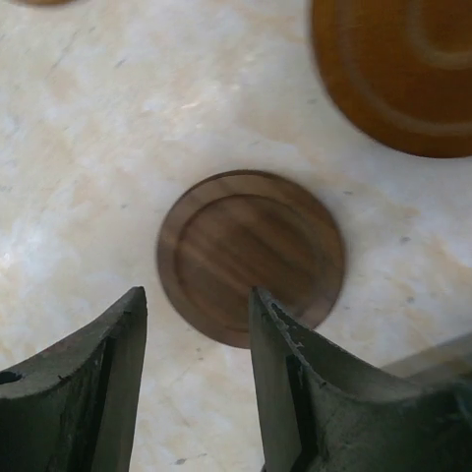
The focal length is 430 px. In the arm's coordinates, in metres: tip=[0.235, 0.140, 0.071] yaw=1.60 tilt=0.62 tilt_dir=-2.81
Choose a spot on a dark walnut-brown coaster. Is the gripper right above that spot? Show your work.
Dark walnut-brown coaster: at (250, 235)
Going straight down, the gripper lands at: (223, 249)
Offset right in the image ≈ 0.013 m
Offset up in the image ≈ 0.008 m
Image right, in the arm's axes = (cos(yaw), sin(yaw)) = (cos(1.60), sin(1.60)) = (-0.029, 1.000)
Image up, in the arm's axes = (-sin(yaw), cos(yaw)) = (-1.000, -0.029)
Move = offset right × image right + offset up × image up = 0.013 × (-0.029, 1.000) + 0.008 × (-1.000, -0.029) = (-0.008, 0.013) m
New position = tip + move = (0.235, 0.140) + (-0.008, 0.013) = (0.227, 0.153) m
Distance to move = √((-0.008)² + 0.013²) = 0.015 m
Lined up (within 0.02 m)? 0.015 < 0.02, so yes
